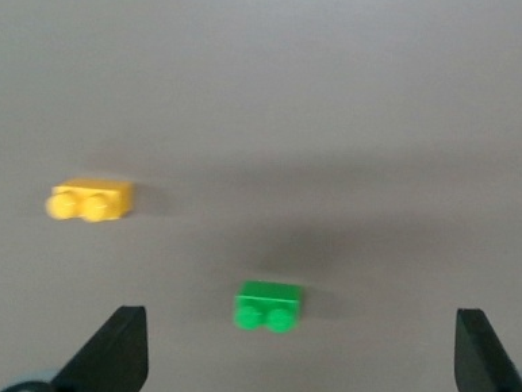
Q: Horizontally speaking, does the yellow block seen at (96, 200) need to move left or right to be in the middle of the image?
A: right
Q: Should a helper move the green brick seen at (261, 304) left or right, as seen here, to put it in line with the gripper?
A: right
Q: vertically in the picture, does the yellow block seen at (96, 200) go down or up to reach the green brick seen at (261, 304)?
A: down
